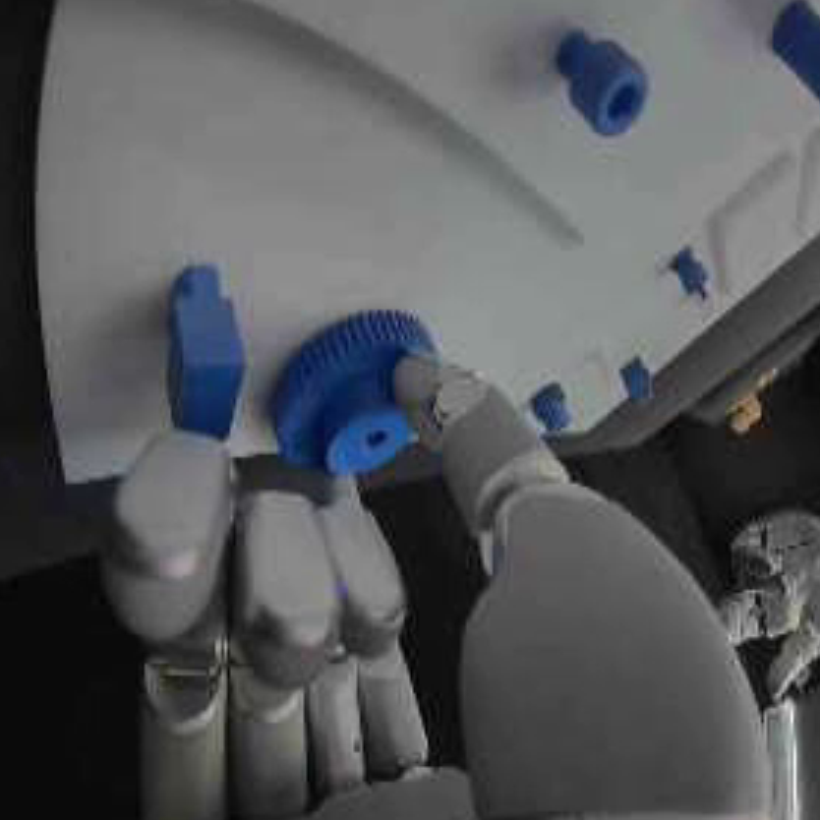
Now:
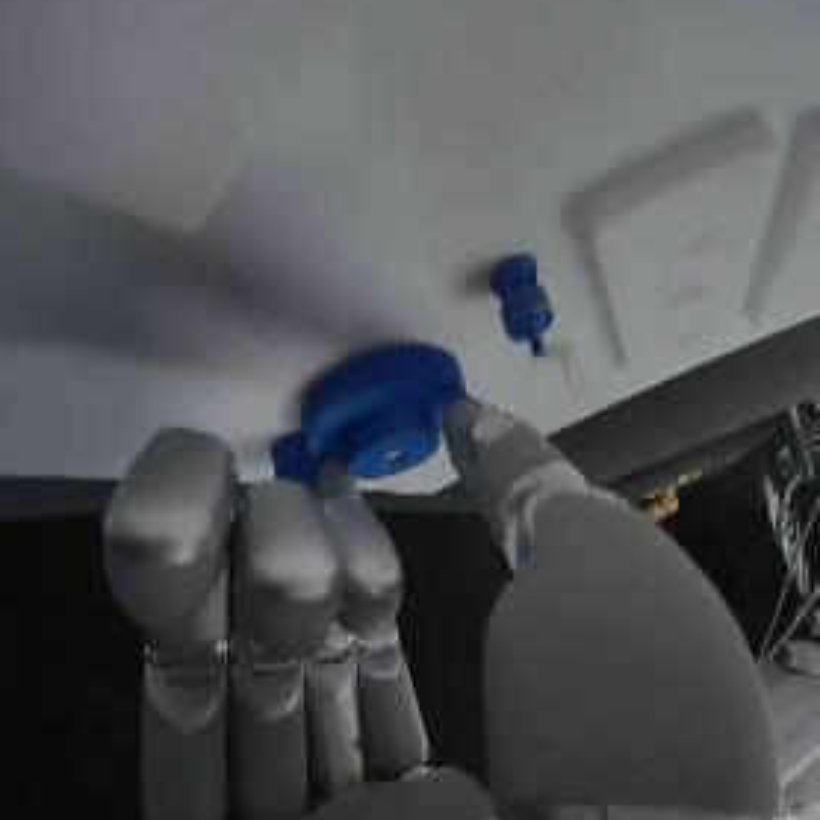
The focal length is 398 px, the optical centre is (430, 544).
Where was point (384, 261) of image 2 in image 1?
[634, 266]
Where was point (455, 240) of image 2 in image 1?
[663, 250]
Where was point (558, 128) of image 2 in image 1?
[711, 193]
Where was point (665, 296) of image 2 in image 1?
[750, 246]
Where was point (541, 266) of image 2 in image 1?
[693, 251]
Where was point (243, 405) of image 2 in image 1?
[537, 364]
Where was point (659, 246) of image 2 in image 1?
[748, 224]
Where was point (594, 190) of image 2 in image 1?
[720, 211]
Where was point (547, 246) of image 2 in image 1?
[697, 241]
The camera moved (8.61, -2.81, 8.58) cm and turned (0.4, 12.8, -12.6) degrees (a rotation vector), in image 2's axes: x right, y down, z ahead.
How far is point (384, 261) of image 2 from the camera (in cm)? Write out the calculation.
Same point in image 1: (634, 266)
Lens distortion: too large to triangulate
Estimated depth: about 8.2 cm
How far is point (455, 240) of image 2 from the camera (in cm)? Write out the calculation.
Same point in image 1: (663, 250)
Lens distortion: too large to triangulate
Estimated depth: about 8.1 cm
